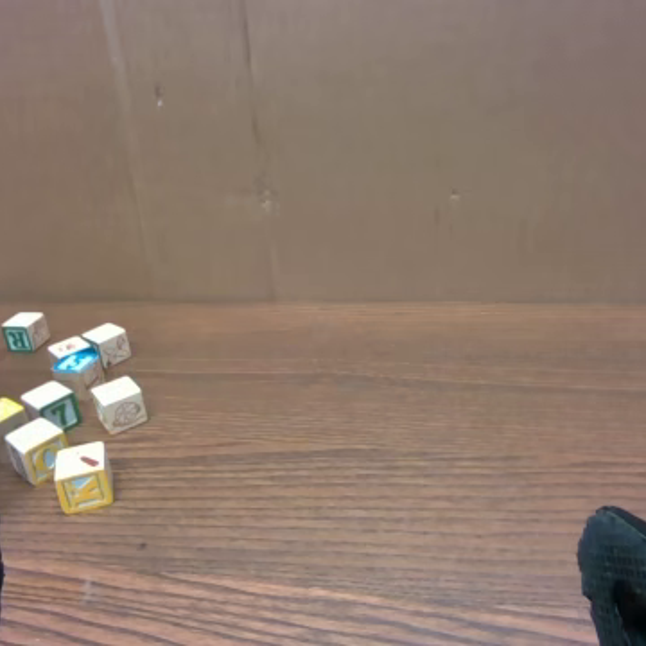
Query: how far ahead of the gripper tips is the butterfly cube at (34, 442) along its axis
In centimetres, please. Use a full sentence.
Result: Looking down the gripper's axis, the fingertips are behind the butterfly cube at (34, 442) by 25.2 centimetres.
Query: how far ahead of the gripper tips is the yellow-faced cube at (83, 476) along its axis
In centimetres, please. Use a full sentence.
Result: Looking down the gripper's axis, the fingertips are behind the yellow-faced cube at (83, 476) by 21.7 centimetres.
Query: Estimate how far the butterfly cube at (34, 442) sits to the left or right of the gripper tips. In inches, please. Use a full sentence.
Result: The lateral shift required before the jaws line up with the butterfly cube at (34, 442) is 7.3 inches to the left.
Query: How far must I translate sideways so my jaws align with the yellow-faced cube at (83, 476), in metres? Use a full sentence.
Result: Relative to the jaws, the side-to-side position of the yellow-faced cube at (83, 476) is 0.139 metres to the left.
